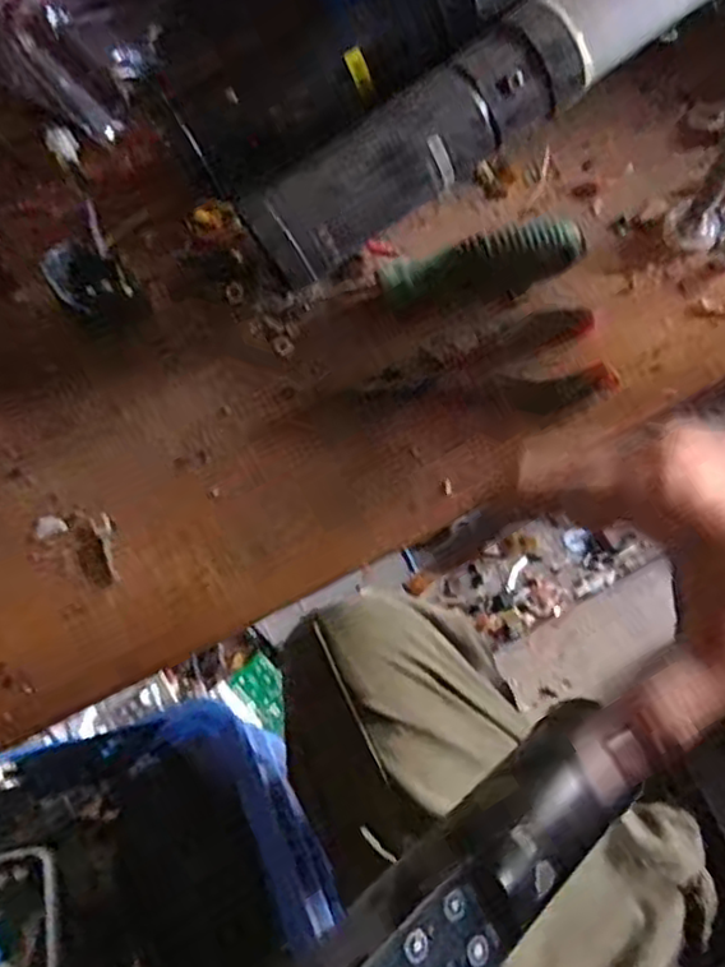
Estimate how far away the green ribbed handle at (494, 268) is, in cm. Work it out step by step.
Edge pixels: (383, 297), (584, 239)
Physical size ≈ 11.1 cm
Apparent size = √((584 - 383)² + (297 - 239)²) = 209 px
Focal length ≈ 800 px
Depth = focal length × physical size / apparent size = 800 × 11.1 / 209 = 42.5 cm
